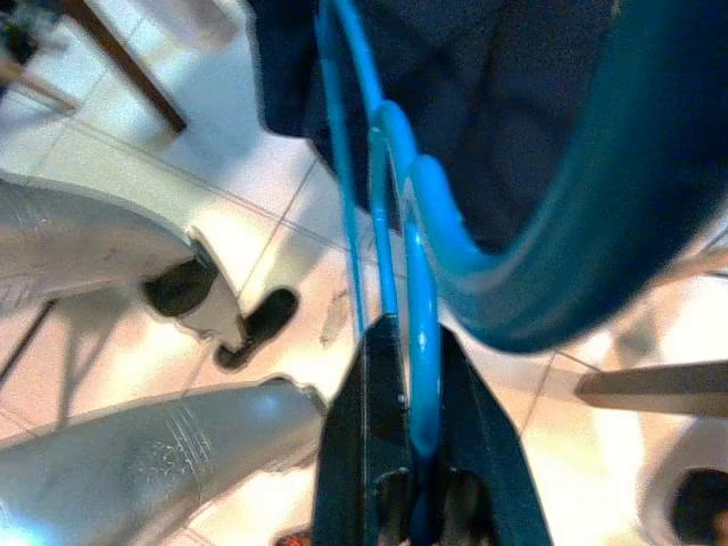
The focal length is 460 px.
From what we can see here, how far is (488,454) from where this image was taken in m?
0.068

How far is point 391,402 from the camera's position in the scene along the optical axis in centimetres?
7.7

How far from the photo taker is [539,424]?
742 mm

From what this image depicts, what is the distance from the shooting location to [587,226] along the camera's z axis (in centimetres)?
6.6

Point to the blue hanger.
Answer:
[414, 375]

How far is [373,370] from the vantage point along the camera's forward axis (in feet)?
0.276

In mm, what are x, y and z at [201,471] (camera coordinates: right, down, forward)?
(-103, 129, 291)

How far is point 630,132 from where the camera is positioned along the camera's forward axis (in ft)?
0.204

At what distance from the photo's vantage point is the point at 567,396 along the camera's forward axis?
742mm

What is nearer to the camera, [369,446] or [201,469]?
[369,446]

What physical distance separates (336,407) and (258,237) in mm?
828

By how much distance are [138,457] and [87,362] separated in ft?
2.313

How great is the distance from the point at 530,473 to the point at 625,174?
45mm

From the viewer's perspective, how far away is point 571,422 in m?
0.735

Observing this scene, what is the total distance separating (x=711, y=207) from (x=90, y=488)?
279 millimetres

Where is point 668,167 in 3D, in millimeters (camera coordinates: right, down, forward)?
(40, -13, 61)

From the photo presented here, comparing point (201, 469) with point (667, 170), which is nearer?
point (667, 170)
